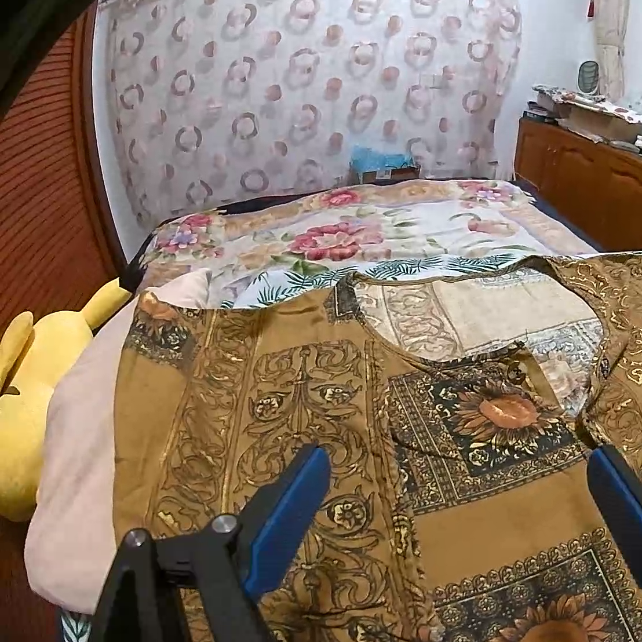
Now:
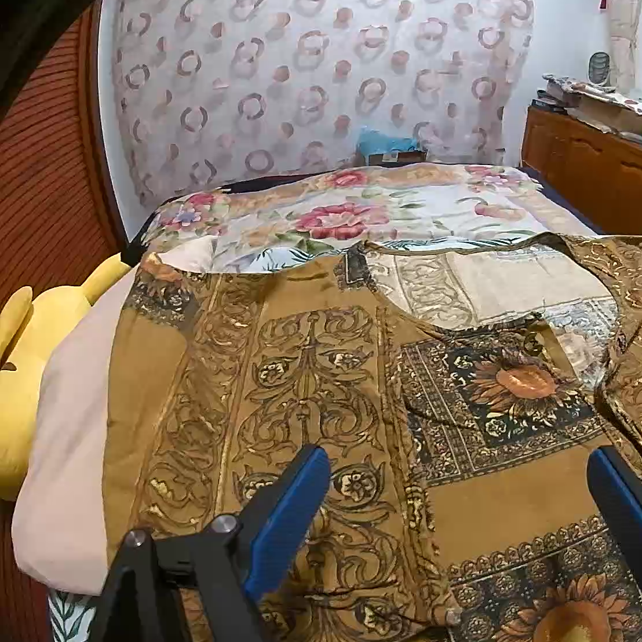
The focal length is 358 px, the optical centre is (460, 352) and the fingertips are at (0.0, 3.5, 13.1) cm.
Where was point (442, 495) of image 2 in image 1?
[428, 522]
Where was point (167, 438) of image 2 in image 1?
[171, 474]
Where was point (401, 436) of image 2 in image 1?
[388, 468]
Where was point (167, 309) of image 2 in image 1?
[166, 348]
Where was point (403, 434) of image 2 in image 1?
[390, 466]
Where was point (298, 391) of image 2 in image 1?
[292, 425]
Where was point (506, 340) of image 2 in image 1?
[489, 370]
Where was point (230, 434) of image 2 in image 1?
[230, 467]
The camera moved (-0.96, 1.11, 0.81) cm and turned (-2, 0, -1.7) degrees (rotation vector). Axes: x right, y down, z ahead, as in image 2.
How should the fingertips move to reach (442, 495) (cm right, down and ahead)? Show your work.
Same point in image 1: (428, 522)
Lens distortion: too large to triangulate
Estimated depth ≈ 14.6 cm
Right of the camera ≈ -0.7 cm
Down from the camera ≈ 6.2 cm
From the fingertips = (right, down, depth) − fingertips = (-0.7, 6.2, 14.6) − (0.0, 3.5, 13.1) = (-0.7, 2.7, 1.5) cm
Would closing now pinch that exact spot? no
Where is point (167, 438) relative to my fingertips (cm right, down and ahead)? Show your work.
Same point in image 1: (171, 474)
Lens distortion: too large to triangulate
Estimated depth ≈ 11.6 cm
Right of the camera ≈ -13.1 cm
Down from the camera ≈ 3.9 cm
From the fingertips = (right, down, depth) − fingertips = (-13.1, 3.9, 11.6) − (0.0, 3.5, 13.1) = (-13.1, 0.4, -1.5) cm
Would closing now pinch that exact spot? no
